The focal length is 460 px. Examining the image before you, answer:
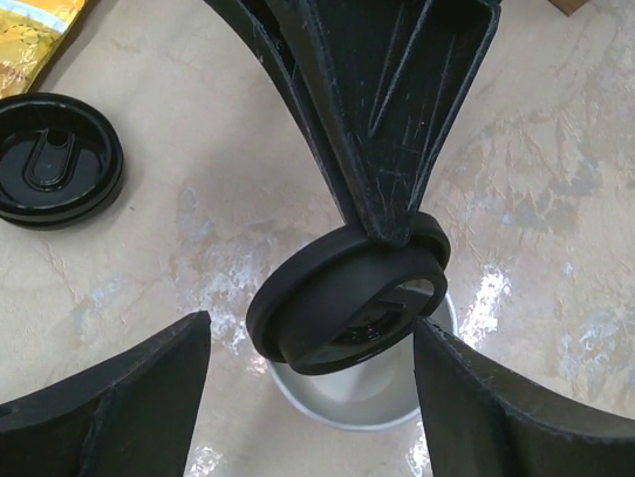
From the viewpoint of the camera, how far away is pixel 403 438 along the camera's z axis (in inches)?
10.76

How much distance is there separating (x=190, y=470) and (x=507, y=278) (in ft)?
0.78

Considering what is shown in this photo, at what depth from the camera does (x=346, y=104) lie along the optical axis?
5.41 inches

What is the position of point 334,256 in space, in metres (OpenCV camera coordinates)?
(0.006, 0.006, 0.149)

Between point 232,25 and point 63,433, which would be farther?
point 232,25

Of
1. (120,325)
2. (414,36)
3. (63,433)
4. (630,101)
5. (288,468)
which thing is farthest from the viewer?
(630,101)

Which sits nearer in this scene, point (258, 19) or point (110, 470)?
point (110, 470)

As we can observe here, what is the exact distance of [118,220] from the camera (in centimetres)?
31.6

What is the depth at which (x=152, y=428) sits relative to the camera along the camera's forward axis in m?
0.10

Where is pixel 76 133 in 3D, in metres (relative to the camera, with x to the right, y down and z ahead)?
(-0.162, -0.071, 0.314)

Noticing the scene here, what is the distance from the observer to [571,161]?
338mm

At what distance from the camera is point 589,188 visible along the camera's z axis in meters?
0.33

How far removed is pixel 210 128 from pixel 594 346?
30.8cm

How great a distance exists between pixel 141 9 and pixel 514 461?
0.41 metres

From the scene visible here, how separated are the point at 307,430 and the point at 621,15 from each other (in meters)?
0.42

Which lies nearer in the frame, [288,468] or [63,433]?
[63,433]

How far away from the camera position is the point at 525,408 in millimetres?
77

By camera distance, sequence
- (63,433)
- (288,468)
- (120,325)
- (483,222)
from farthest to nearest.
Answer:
(483,222), (120,325), (288,468), (63,433)

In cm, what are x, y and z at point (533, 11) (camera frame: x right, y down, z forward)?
(18.3, -19.2, 38.3)

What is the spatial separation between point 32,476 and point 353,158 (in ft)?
0.36

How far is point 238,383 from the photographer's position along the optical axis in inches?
11.12

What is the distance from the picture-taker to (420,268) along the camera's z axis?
15.5 centimetres

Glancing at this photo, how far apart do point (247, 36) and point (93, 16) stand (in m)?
0.28
